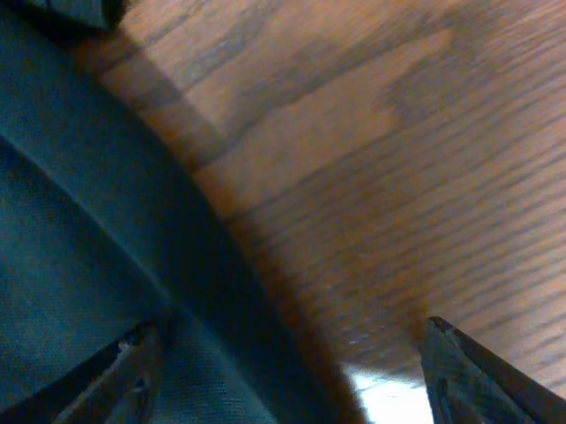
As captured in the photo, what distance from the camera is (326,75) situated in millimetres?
98

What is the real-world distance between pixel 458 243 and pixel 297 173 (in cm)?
4.4

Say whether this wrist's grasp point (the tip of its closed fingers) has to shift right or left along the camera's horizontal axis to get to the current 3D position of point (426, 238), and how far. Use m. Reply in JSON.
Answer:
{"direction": "right", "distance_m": 0.035}

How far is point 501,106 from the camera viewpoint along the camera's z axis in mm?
92

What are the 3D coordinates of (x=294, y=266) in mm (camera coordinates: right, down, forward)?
(3, 15, 102)

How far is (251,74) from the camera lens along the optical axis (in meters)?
0.102

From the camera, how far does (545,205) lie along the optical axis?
9.1cm

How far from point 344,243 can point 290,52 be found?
52 millimetres

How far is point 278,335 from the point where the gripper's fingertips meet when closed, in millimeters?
5

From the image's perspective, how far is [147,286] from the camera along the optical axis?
102 mm

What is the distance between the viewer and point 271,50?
100mm

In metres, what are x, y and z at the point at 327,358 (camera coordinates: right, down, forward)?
(0.012, 0.039, 0.102)

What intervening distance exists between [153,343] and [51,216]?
47 millimetres

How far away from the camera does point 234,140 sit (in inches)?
4.06

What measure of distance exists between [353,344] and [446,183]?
1.89 inches

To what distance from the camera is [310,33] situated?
9.9 centimetres

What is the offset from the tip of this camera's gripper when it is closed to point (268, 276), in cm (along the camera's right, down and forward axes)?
(-0.5, -1.7, 0.9)

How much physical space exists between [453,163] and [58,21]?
113 millimetres

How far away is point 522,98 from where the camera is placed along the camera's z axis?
91 millimetres

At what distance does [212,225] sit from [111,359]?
1.53 inches

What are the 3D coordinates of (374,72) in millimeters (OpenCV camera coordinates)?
(23, -35, 96)
